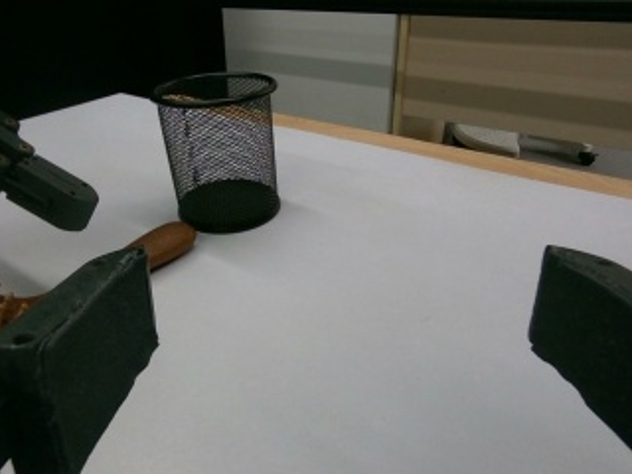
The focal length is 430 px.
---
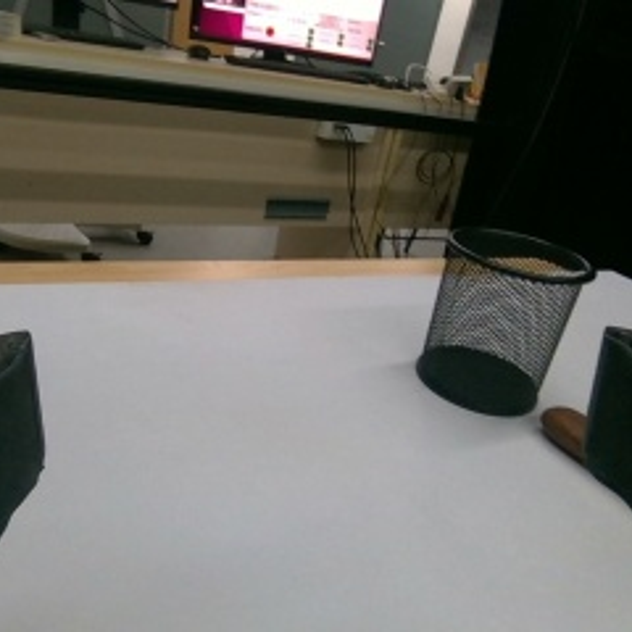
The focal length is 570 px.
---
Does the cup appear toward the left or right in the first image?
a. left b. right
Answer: a.
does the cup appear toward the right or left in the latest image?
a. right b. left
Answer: a.
